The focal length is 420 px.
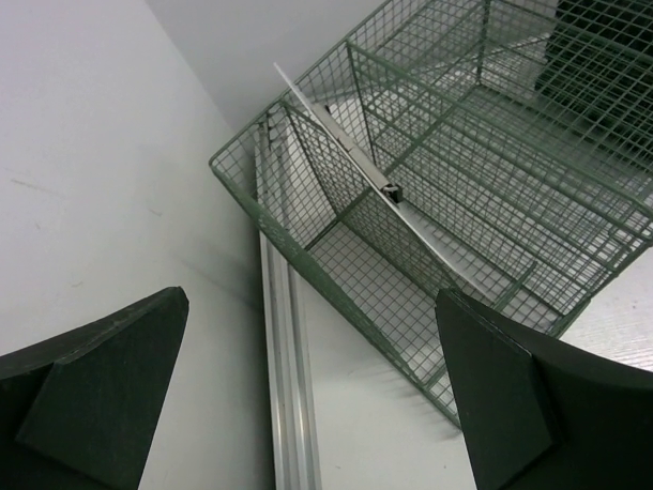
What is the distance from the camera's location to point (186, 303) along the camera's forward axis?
15.3 centimetres

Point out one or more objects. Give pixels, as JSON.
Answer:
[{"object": "green wire rack", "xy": [495, 128]}, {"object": "white clipboard", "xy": [355, 161]}]

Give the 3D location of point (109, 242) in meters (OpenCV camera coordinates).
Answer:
(-0.212, -0.003, 0.403)

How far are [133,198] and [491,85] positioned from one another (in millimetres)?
519

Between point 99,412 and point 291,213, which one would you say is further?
point 291,213

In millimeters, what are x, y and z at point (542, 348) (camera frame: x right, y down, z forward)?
(46, 22, 88)

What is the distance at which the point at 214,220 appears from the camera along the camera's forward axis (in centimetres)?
64.0

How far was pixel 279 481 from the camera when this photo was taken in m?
0.507

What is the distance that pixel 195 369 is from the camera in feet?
1.633

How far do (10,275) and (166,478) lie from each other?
243mm

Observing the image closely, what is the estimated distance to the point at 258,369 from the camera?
66.8 centimetres

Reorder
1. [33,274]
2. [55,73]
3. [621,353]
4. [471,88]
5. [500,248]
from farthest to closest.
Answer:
[471,88] > [500,248] > [621,353] > [55,73] > [33,274]

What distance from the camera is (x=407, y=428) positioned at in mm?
465

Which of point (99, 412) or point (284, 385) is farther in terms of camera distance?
point (284, 385)

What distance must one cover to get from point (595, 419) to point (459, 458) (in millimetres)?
441

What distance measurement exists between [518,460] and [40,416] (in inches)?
3.74

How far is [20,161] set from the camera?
1.054 feet

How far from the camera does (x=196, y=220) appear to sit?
0.586 m
